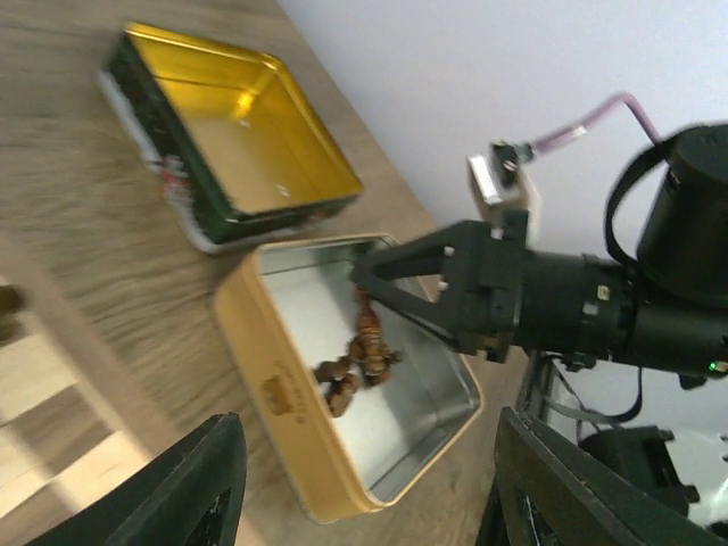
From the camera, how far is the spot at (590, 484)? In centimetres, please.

approx. 6.1 centimetres

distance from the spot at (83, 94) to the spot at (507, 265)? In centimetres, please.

approx. 32.3 centimetres

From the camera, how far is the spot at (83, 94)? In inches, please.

approx. 12.7 inches

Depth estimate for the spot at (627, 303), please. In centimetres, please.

approx. 22.3 centimetres

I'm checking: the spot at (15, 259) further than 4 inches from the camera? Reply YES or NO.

YES

